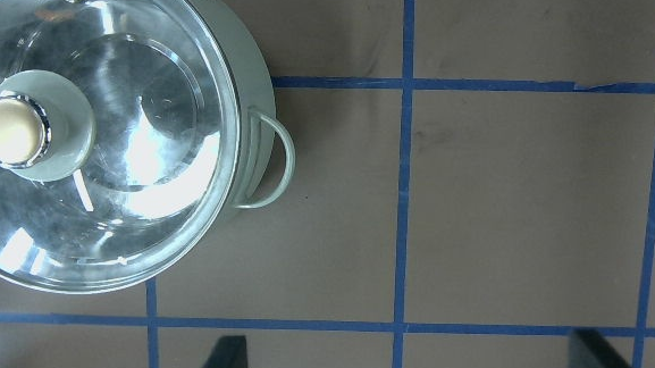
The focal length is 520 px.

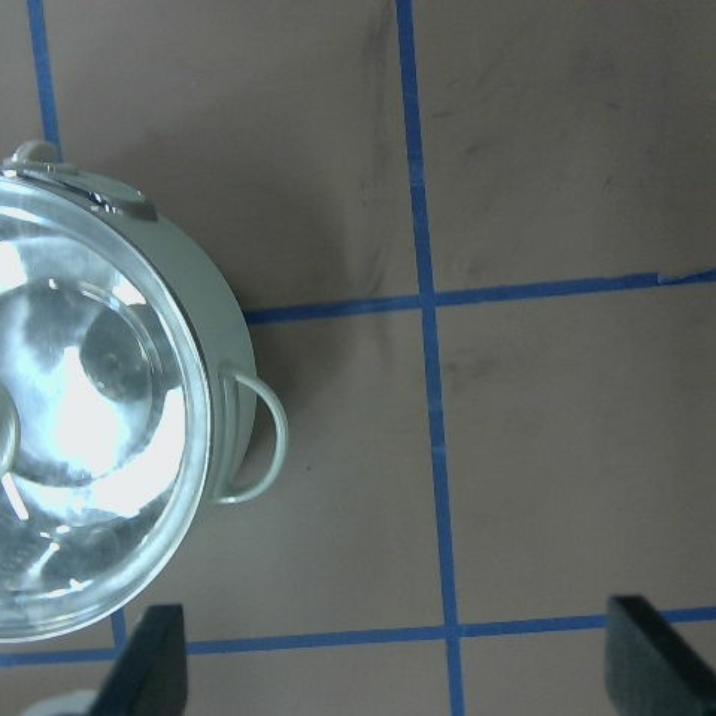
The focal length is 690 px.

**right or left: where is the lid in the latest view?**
left

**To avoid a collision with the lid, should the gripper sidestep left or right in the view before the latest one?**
right

